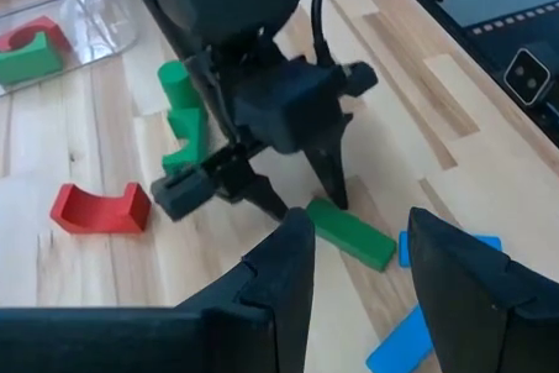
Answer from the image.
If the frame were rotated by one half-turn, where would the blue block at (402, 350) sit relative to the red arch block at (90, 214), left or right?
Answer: left
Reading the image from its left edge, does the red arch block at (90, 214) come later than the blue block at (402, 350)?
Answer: no
